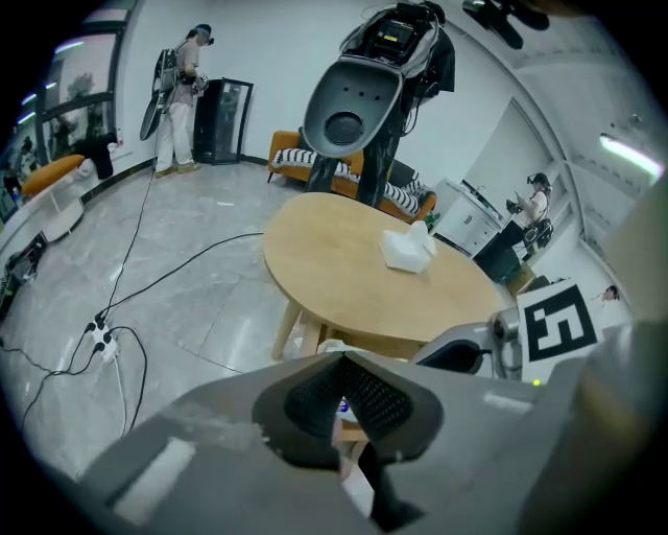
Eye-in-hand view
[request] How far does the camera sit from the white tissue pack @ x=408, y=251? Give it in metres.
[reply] Approximately 0.317m.
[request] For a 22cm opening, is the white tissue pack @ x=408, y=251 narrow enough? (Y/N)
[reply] Y.
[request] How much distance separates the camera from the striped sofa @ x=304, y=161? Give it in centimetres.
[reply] Around 121.8cm.
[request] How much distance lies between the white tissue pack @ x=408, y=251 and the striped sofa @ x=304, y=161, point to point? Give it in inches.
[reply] 54.3in or so.
